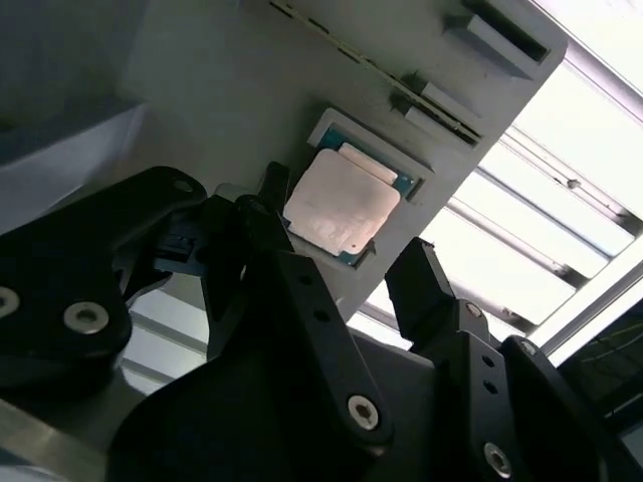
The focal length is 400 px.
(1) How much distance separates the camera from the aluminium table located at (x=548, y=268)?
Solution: ~22.2 cm
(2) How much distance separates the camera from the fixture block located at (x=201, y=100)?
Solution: ~17.2 cm
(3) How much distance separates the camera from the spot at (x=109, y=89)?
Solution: ~17.0 cm
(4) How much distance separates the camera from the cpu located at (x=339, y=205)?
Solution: ~17.9 cm
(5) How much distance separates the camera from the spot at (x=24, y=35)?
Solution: ~16.1 cm
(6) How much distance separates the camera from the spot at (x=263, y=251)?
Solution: ~9.4 cm
